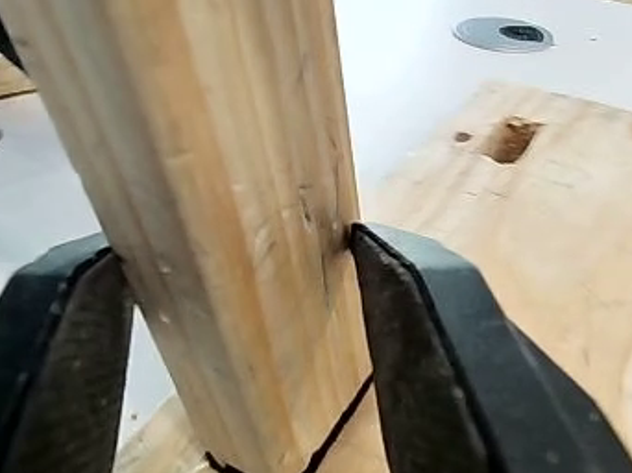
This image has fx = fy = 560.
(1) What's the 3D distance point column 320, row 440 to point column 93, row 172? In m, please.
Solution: They're about 0.070 m apart.
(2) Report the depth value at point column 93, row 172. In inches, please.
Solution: Maybe 3.0 in.
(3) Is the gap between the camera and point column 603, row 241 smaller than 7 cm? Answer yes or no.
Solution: No.
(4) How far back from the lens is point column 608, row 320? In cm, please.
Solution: 13.8 cm.
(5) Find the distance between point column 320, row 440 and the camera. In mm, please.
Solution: Somewhere near 114 mm.
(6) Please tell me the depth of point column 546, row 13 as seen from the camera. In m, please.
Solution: Somewhere near 0.417 m.
